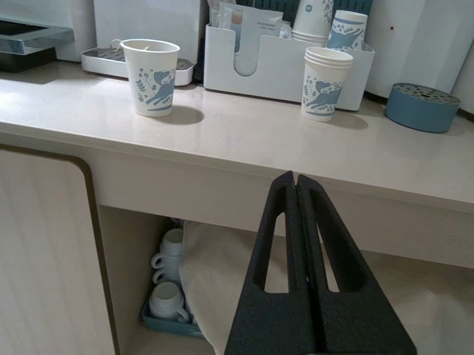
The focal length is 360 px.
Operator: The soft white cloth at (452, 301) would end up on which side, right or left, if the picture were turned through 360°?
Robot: right
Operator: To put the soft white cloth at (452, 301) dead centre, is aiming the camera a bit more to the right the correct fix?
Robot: yes
